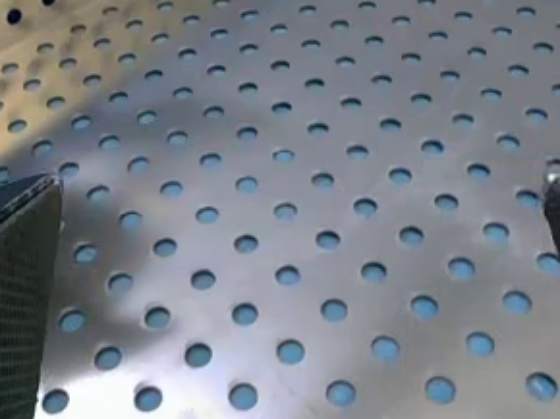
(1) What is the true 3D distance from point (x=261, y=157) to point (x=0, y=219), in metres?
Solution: ~0.163m
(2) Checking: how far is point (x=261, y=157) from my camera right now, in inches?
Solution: ~9.5in
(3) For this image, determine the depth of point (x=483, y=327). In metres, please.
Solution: ~0.203m
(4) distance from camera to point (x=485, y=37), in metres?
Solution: ~0.276m
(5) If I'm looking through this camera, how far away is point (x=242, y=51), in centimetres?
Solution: ~28.1cm
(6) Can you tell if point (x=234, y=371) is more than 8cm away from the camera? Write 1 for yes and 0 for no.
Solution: 1
